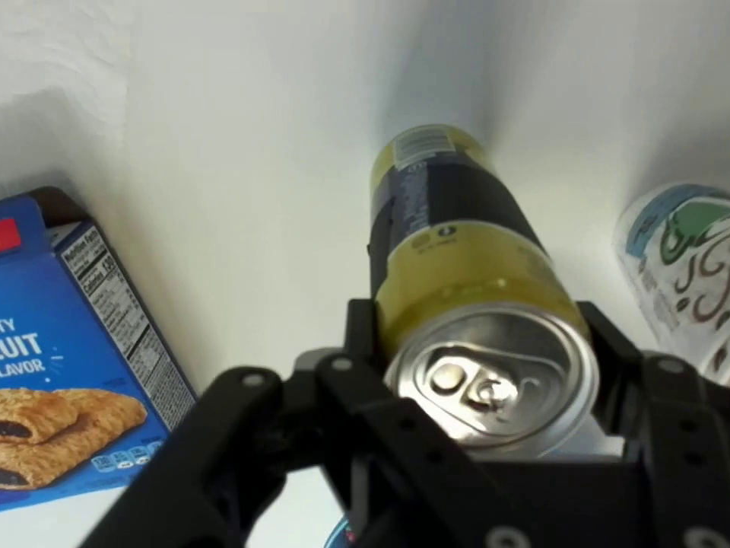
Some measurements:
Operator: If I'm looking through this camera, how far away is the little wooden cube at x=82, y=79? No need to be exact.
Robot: I don't see any little wooden cube in this image.
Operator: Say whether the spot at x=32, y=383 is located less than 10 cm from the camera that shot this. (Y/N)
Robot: N
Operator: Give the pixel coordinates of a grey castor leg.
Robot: I don't see any grey castor leg in this image.
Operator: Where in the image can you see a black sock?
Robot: I don't see a black sock.
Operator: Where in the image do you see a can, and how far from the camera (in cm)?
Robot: x=460, y=250, 14 cm
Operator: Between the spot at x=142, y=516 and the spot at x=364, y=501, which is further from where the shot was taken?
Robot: The spot at x=364, y=501 is the more distant one.
